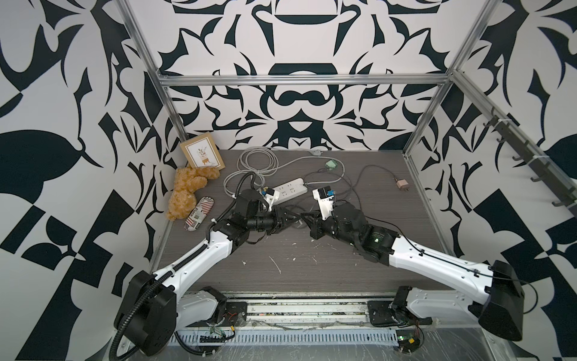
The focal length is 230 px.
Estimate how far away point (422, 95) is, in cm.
101.7
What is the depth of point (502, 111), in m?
0.720
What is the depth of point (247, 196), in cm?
63.3
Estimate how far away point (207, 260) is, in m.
0.506
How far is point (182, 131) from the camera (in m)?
1.128
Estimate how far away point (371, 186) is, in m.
1.095
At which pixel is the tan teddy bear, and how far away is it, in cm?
(188, 180), 99.1 cm
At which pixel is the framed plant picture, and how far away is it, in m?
(202, 151), 1.073 m
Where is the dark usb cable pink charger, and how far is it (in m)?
(355, 180), 1.114 m
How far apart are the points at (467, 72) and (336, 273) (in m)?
0.911
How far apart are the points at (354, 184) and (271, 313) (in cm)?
65.8
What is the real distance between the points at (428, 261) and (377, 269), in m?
0.409
